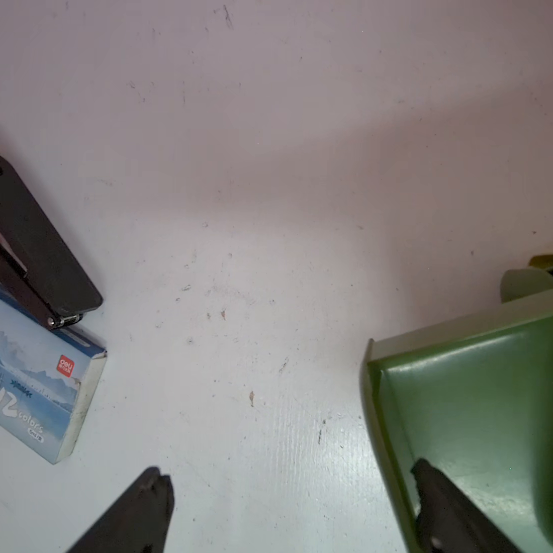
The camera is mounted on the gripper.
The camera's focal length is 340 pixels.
**If someone blew on the black stapler at pixel (18, 236) from the side facing the middle of the photo, which way would it drift in the image, right or left?**
Left.

**Would shoving the blue paint box at pixel (7, 355) rightward bring it closer to the middle of the picture?**
Yes.

**If the wrist camera were remounted upside down, on which side of the gripper would the black stapler at pixel (18, 236) show up in its photos, left or right?**
Right.

**If the camera panned right, would the blue paint box at pixel (7, 355)'s distance from the centre of the view grow?**
Yes.

